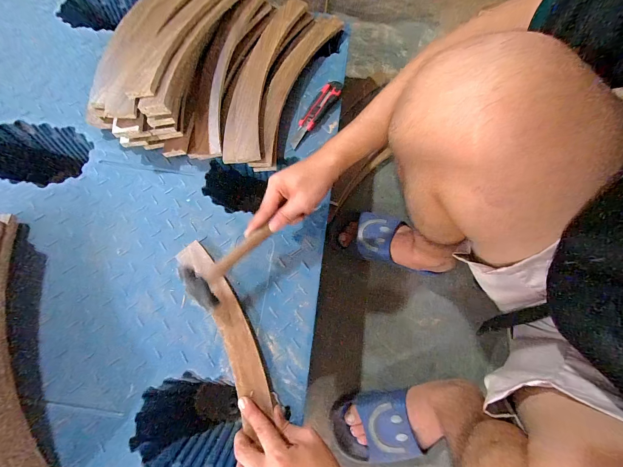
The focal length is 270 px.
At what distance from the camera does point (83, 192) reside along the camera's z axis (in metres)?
0.51

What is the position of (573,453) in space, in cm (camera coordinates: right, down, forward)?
(18.0, 15.1, 18.7)

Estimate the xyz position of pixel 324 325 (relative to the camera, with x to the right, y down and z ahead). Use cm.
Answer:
(3.0, 20.6, 60.6)

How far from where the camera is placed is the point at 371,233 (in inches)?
23.59

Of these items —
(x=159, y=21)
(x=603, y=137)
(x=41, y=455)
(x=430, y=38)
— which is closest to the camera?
(x=603, y=137)

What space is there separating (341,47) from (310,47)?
3.29 inches

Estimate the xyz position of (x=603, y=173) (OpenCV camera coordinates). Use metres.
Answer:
(0.221, -0.046, 0.205)

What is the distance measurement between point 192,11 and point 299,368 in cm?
72.0

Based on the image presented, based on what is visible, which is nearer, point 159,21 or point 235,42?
point 159,21

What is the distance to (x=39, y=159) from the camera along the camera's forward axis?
1.986ft

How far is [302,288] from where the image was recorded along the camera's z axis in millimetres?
476

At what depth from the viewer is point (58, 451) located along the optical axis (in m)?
0.40

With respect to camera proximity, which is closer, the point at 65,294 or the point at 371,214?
the point at 65,294

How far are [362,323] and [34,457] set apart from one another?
55.9 cm

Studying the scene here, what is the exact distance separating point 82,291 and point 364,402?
538mm

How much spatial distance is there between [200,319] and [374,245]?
0.37 m

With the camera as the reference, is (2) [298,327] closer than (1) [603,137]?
No

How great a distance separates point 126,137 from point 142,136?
0.096 feet

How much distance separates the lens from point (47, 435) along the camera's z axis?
404 mm

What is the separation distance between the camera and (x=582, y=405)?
227 mm

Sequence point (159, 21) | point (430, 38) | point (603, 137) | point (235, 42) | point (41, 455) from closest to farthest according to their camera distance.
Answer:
point (603, 137)
point (41, 455)
point (159, 21)
point (235, 42)
point (430, 38)

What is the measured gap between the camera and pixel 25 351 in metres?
0.43

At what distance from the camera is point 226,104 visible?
573 mm
